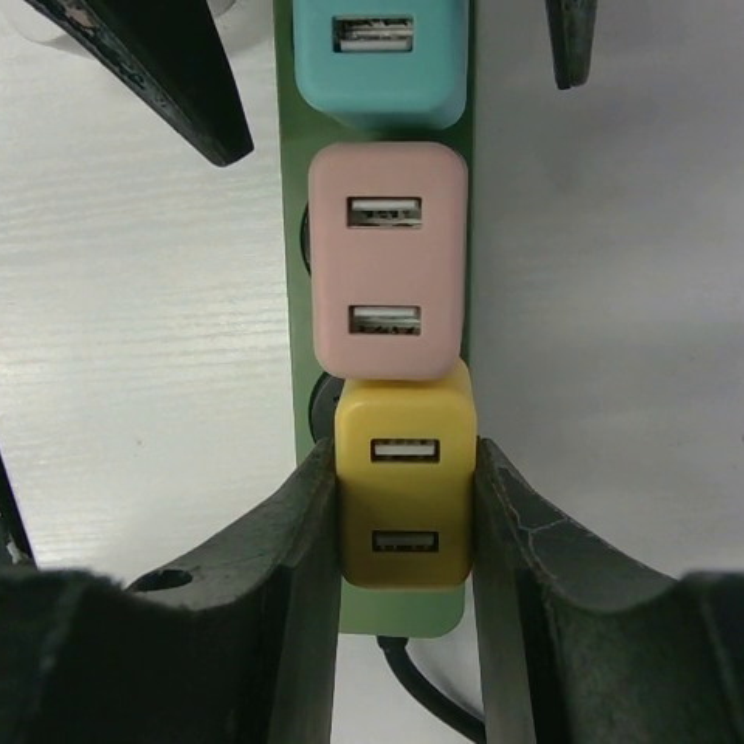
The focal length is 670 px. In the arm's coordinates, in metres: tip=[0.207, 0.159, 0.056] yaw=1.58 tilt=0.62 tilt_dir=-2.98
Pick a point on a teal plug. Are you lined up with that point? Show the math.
Teal plug: pixel (377, 47)
Going straight down, the gripper lands at: (406, 449)
Offset right in the image ≈ -0.001 m
Offset up in the image ≈ 0.077 m
Image right, in the arm's axes = (cos(yaw), sin(yaw)) = (cos(1.58), sin(1.58)) = (-0.009, 1.000)
Image up, in the arm's axes = (-sin(yaw), cos(yaw)) = (-1.000, -0.009)
Move = offset right × image right + offset up × image up = -0.001 × (-0.009, 1.000) + 0.077 × (-1.000, -0.009) = (-0.077, -0.002) m
New position = tip + move = (0.207, 0.159) + (-0.077, -0.002) = (0.130, 0.157) m
Distance to move = √((-0.077)² + (-0.002)²) = 0.077 m
Lined up (within 0.02 m)? 0.077 ≥ 0.02, so no
